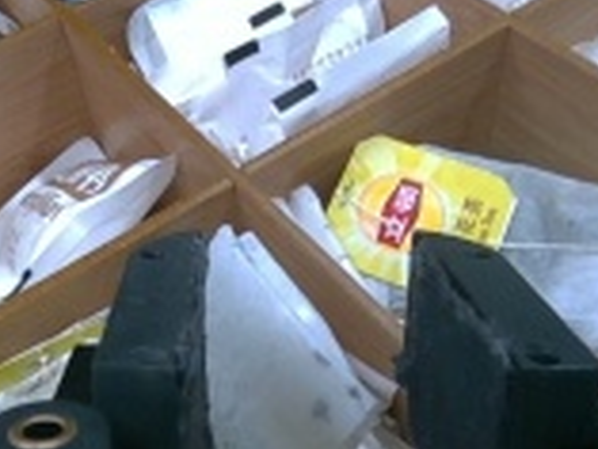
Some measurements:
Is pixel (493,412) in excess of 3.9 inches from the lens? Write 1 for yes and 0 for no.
0
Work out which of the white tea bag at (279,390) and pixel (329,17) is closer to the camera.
white tea bag at (279,390)
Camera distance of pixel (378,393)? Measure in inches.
5.2
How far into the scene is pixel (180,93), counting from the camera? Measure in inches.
7.4
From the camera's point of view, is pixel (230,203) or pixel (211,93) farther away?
pixel (211,93)
